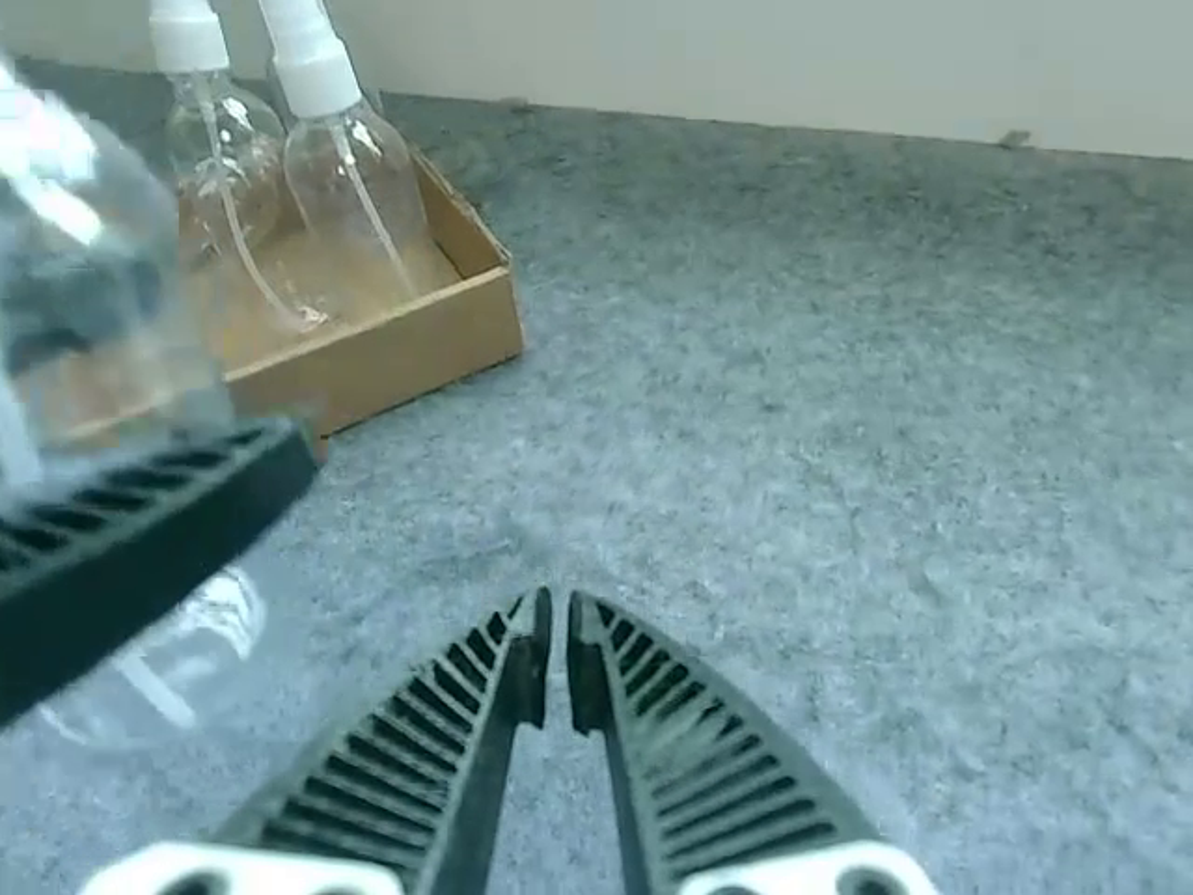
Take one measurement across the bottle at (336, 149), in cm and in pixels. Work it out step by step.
Actual size ~ 3.8 cm
Edges: (286, 171), (391, 127)
Size in pixels = sqrt((391 - 286)**2 + (171 - 127)**2) = 114 px
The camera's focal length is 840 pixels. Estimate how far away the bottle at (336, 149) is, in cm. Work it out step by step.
Depth = focal length * actual size / size in pixels = 840 * 3.8 / 114 = 28.0 cm
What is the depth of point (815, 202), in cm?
38.9
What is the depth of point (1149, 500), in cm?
26.3
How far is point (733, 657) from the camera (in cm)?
23.9
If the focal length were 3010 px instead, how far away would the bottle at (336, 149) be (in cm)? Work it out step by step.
Depth = focal length * actual size / size in pixels = 3010 * 3.8 / 114 = 100.3 cm
